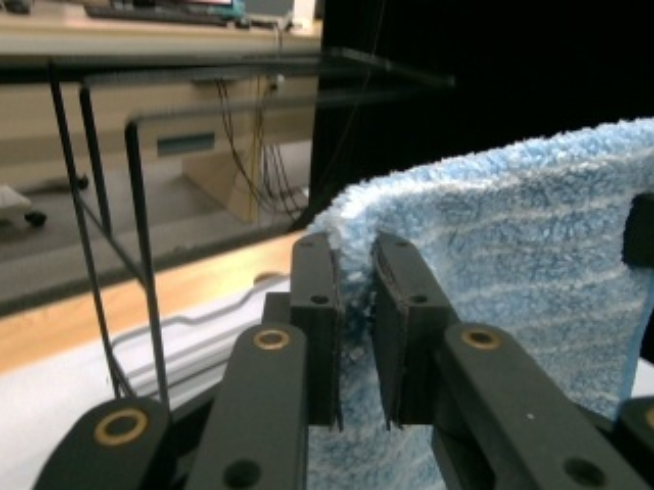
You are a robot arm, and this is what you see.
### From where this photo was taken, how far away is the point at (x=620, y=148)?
about 12.9 cm

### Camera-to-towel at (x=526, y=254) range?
about 13.9 cm

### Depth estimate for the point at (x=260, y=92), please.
about 157.9 cm

